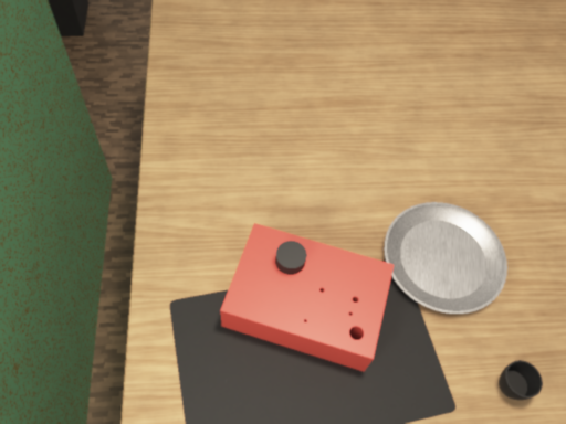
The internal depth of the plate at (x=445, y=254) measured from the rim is 1.1 cm.
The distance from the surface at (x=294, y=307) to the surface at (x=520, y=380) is 32.4 cm.
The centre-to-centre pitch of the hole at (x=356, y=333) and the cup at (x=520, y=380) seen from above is 22.6 cm.
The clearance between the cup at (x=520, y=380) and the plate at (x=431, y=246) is 8.4 cm.
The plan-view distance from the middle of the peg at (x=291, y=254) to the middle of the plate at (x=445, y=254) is 24.1 cm.
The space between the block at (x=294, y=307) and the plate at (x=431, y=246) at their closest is 1.0 cm.
